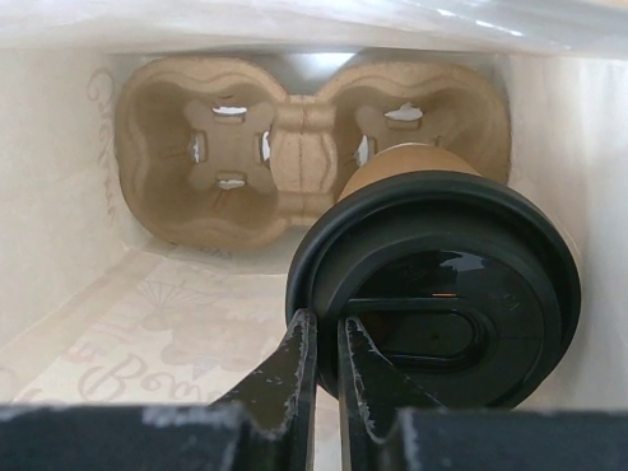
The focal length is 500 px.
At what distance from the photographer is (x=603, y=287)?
5.38 inches

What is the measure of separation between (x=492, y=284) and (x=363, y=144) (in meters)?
0.151

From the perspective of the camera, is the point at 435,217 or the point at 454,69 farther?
the point at 454,69

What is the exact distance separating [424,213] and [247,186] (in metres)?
0.204

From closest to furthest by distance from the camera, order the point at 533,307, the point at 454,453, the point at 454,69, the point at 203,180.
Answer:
the point at 454,453 → the point at 533,307 → the point at 454,69 → the point at 203,180

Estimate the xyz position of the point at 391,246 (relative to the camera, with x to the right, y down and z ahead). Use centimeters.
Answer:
(2.1, 0.3, 13.1)

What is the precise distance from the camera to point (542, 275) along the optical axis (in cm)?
13.2

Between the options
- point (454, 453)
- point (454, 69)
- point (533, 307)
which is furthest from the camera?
point (454, 69)

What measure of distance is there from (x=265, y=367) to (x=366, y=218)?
60 millimetres

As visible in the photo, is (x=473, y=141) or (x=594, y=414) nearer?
(x=594, y=414)

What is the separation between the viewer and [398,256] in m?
0.133

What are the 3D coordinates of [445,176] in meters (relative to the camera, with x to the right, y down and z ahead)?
(0.036, -0.016, 0.136)

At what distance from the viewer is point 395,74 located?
251mm

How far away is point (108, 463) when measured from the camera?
0.104 ft

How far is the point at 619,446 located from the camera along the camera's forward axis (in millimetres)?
31

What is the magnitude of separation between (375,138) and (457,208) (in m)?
0.138

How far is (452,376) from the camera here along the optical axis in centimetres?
14.5

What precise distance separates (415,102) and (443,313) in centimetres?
15.2

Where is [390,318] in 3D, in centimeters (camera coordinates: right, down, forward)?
(2.2, 2.4, 14.1)

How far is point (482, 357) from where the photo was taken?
142mm

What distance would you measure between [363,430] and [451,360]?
90mm

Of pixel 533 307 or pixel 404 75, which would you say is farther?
pixel 404 75

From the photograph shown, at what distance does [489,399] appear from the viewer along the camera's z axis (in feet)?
0.478
